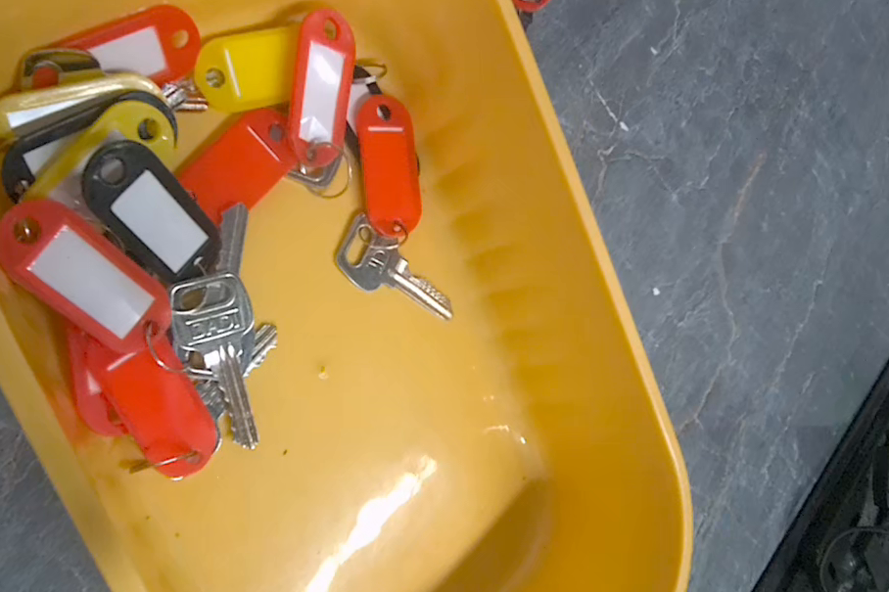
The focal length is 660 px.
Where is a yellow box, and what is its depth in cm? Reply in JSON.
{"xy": [448, 528], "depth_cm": 24.9}
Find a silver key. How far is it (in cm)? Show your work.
Pixel: (377, 267)
Edge pixels: (344, 238), (449, 319)
Apparent size = √((449 - 344)² + (319 - 238)²) = 133 px
Real size ≈ 5.0 cm
Distance from the camera = focal length × real size / apparent size = 660 × 5.0 / 133 = 24.8 cm
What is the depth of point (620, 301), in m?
0.21
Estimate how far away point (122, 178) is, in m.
0.18
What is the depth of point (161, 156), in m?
0.19
